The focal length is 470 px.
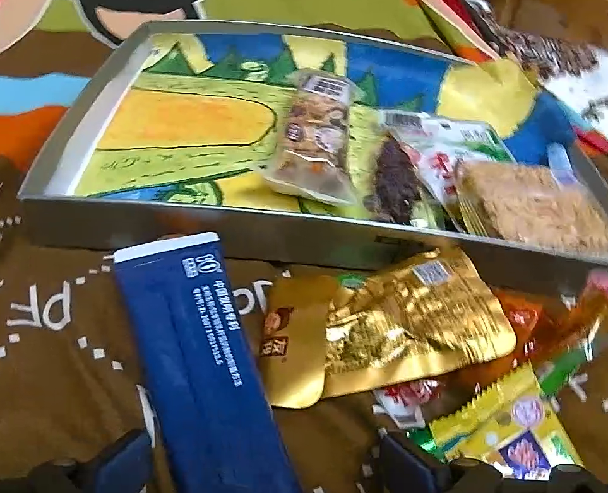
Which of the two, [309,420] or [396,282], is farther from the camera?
[396,282]

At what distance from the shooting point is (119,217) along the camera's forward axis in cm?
19.9

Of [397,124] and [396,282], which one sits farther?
[397,124]

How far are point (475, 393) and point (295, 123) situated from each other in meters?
0.17

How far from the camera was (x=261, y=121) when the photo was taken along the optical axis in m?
0.32

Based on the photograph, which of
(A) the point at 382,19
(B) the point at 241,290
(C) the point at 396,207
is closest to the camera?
(B) the point at 241,290

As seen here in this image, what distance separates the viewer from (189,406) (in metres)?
0.14

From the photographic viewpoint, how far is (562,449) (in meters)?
0.14

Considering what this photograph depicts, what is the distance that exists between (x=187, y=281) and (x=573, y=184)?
25.6 cm

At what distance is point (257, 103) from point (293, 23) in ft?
0.45

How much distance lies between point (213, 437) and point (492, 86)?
0.39 meters

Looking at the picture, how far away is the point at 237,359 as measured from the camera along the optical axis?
0.516 feet

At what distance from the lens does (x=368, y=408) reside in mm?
164

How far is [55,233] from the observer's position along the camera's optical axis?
7.95 inches

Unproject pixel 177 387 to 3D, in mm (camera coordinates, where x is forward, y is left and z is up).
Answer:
(147, 42, -47)

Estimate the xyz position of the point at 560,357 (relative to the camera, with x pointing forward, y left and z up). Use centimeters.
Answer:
(16.5, -10.5, -4.0)

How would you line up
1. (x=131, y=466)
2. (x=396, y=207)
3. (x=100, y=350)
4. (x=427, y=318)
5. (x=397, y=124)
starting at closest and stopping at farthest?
1. (x=131, y=466)
2. (x=100, y=350)
3. (x=427, y=318)
4. (x=396, y=207)
5. (x=397, y=124)

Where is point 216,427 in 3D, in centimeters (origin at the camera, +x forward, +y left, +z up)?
(14.0, 2.8, -5.8)

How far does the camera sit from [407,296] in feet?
0.63

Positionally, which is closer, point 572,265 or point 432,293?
point 432,293

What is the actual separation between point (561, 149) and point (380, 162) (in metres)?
0.16

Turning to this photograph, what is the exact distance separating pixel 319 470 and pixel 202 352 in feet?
0.19

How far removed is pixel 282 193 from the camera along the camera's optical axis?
0.26m
